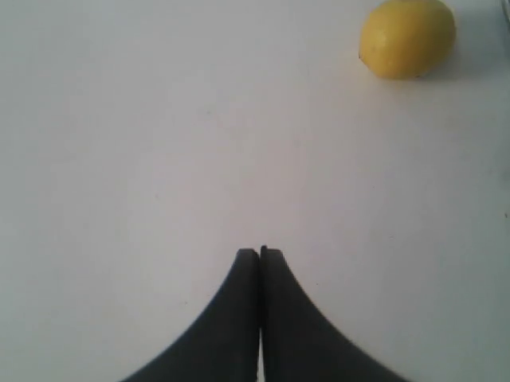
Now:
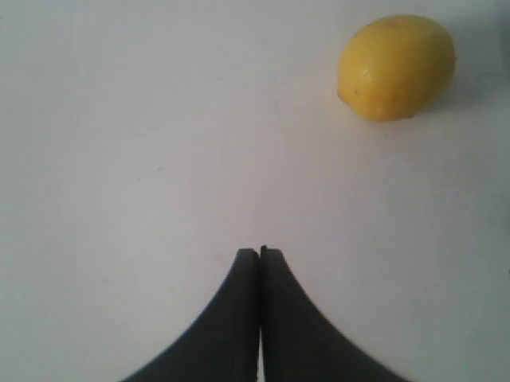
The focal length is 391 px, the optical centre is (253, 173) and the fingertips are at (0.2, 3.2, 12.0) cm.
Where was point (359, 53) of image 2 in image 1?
[376, 18]
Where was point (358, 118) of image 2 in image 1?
[376, 78]
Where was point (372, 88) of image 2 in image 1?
[385, 44]
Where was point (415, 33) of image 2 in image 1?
[422, 3]
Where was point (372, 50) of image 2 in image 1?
[387, 15]
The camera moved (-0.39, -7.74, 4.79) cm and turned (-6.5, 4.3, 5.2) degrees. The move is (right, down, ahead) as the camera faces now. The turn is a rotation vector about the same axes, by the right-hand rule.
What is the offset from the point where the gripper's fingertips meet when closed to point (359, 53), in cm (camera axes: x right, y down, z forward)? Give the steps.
In image 1: (376, 18)
Lens distortion: small
Corrected for the turn = (376, 18) rotated by (6.5, -4.3, -5.2) degrees = (333, -42)
Parallax in y = -42 - 53 = -95 px
Pixels from centre = -42 - 173 = -215 px
Depth = (focal length * move down - pixels from centre * move ahead) / parallax = (391 * (-7.74) - (-215) * 4.79) / (-95) = (-3026.34 - (-1029.85)) / (-95) = -1996.49 / (-95) = 21.0 cm
Right of the camera = (x - centre x) * depth / focal length = (359 - 253) * 21.0 / 391 = 5.7 cm
Down from the camera = (y - centre y) * depth / focal length = (53 - 173) * 21.0 / 391 = -6.4 cm
Offset = (right, down, depth) - fingertips = (5.7, -6.4, 21.0) - (0.2, 3.2, 12.0) = (5.5, -9.6, 9.0) cm
Between the fingers? no
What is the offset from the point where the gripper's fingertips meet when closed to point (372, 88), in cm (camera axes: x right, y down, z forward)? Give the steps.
In image 1: (385, 44)
Lens distortion: small
Corrected for the turn = (385, 44) rotated by (6.5, -4.3, -5.2) degrees = (344, -14)
Parallax in y = -14 - 88 = -102 px
Pixels from centre = -14 - 173 = -187 px
Depth = (focal length * move down - pixels from centre * move ahead) / parallax = (391 * (-7.74) - (-187) * 4.79) / (-102) = (-3026.34 - (-895.73)) / (-102) = -2130.61 / (-102) = 20.9 cm
Right of the camera = (x - centre x) * depth / focal length = (372 - 253) * 20.9 / 391 = 6.4 cm
Down from the camera = (y - centre y) * depth / focal length = (88 - 173) * 20.9 / 391 = -4.5 cm
Offset = (right, down, depth) - fingertips = (6.4, -4.5, 20.9) - (0.2, 3.2, 12.0) = (6.2, -7.7, 8.9) cm
Between the fingers? no
